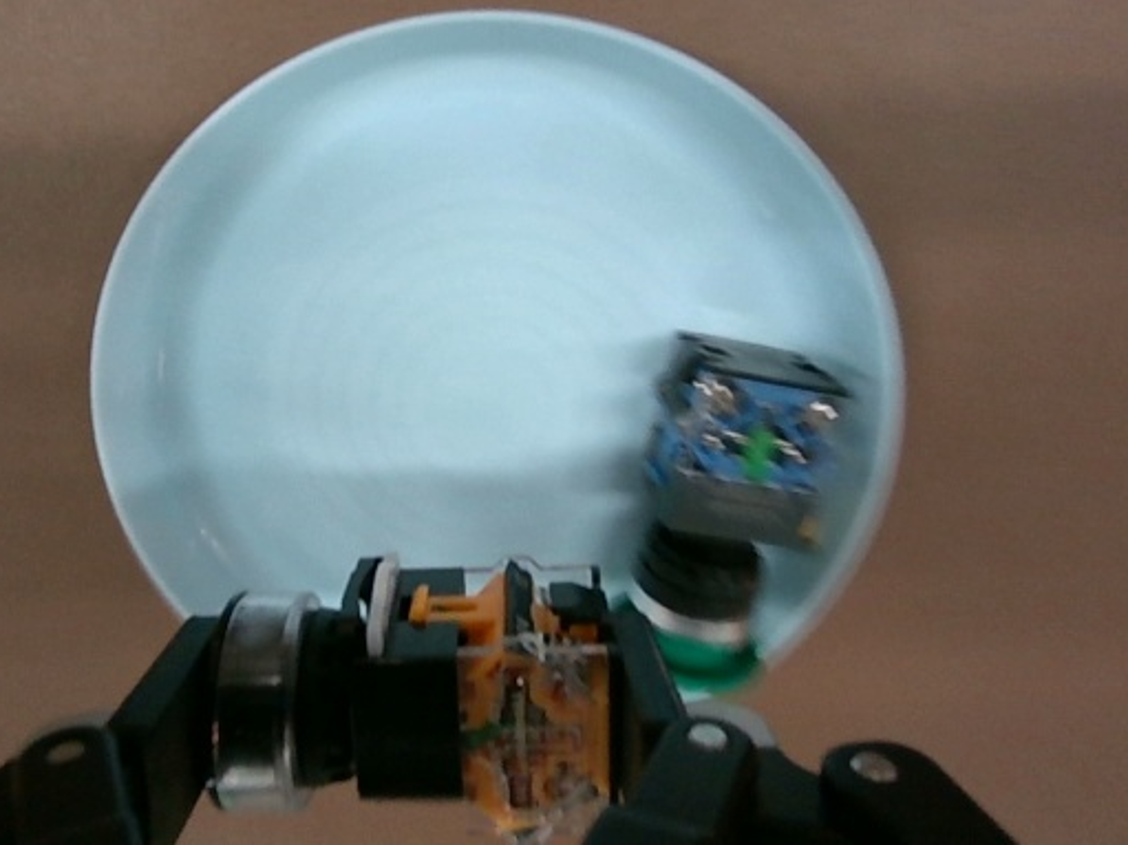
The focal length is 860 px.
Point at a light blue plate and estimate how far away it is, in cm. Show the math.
Location: (400, 292)
Opposite edges: (104, 292), (898, 357)
Apparent size = √((898 - 104)² + (357 - 292)²) = 797 px
Physical size ≈ 17.7 cm
Depth = focal length × physical size / apparent size = 860 × 17.7 / 797 = 19.1 cm
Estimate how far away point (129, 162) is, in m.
0.20
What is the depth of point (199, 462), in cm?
21.5
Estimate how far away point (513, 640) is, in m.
0.13
